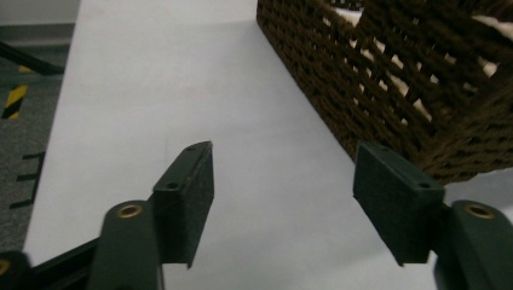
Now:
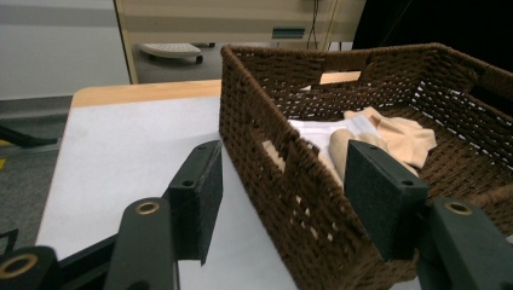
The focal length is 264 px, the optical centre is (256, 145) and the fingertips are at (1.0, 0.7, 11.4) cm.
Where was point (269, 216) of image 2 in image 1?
[326, 94]
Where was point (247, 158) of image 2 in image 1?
[298, 30]
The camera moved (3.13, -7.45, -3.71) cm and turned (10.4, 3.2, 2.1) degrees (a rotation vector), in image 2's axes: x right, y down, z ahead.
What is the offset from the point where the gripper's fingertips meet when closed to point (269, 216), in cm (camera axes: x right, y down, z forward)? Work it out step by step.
In image 1: (326, 94)
Lens distortion: small
With the camera's turn undone = (326, 94) rotated by (-10.4, -3.2, -2.1) degrees = (308, 141)
Shift in y = 141 - 216 = -75 px
Pixels from centre = 141 - 145 = -4 px
Depth = (focal length * move down - pixels from centre * move ahead) / shift = (264 * (-7.45) - (-4) * (-3.71)) / (-75) = (-1966.8 - 14.84) / (-75) = -1981.64 / (-75) = 26.4 cm
Right of the camera = (x - centre x) * depth / focal length = (269 - 256) * 26.4 / 264 = 1.3 cm
Down from the camera = (y - centre y) * depth / focal length = (216 - 145) * 26.4 / 264 = 7.1 cm
Offset = (right, down, depth) - fingertips = (1.3, 7.1, 26.4) - (1.0, 0.7, 11.4) = (0.3, 6.4, 15.0) cm
Between the fingers? no
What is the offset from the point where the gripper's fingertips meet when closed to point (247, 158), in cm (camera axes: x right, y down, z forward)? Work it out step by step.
In image 1: (298, 30)
Lens distortion: small
With the camera's turn undone = (298, 30) rotated by (-10.4, -3.2, -2.1) degrees = (278, 83)
Shift in y = 83 - 158 = -75 px
Pixels from centre = 83 - 145 = -62 px
Depth = (focal length * move down - pixels from centre * move ahead) / shift = (264 * (-7.45) - (-62) * (-3.71)) / (-75) = (-1966.8 - 230.02) / (-75) = -2196.82 / (-75) = 29.3 cm
Right of the camera = (x - centre x) * depth / focal length = (247 - 256) * 29.3 / 264 = -1.0 cm
Down from the camera = (y - centre y) * depth / focal length = (158 - 145) * 29.3 / 264 = 1.4 cm
Offset = (right, down, depth) - fingertips = (-1.0, 1.4, 29.3) - (1.0, 0.7, 11.4) = (-2.0, 0.7, 17.9) cm
Between the fingers? no
